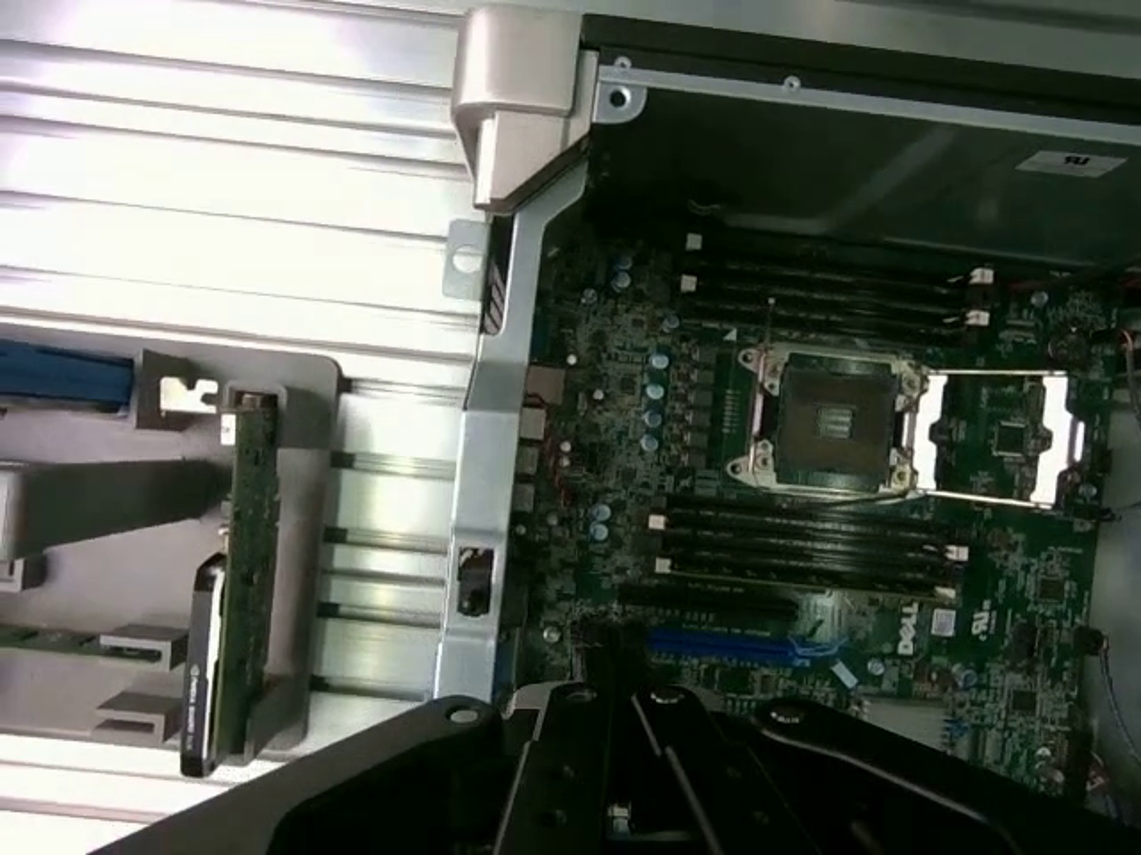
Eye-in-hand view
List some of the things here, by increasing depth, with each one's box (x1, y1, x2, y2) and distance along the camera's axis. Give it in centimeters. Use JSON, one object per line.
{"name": "blue plastic part", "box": [0, 340, 134, 410], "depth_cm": 26.3}
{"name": "blue plastic part", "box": [649, 629, 834, 668], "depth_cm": 34.9}
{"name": "green computer motherboard", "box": [508, 232, 1116, 798], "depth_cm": 35.2}
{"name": "open metal computer case", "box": [435, 7, 1141, 810], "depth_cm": 35.2}
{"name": "gray plastic tray", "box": [0, 324, 341, 750], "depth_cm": 36.4}

